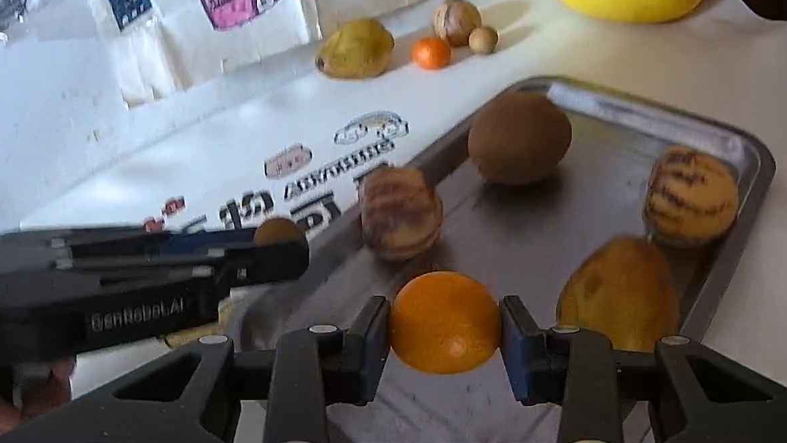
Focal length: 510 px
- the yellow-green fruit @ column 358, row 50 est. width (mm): 65
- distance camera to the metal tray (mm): 281
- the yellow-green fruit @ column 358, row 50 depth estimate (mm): 424
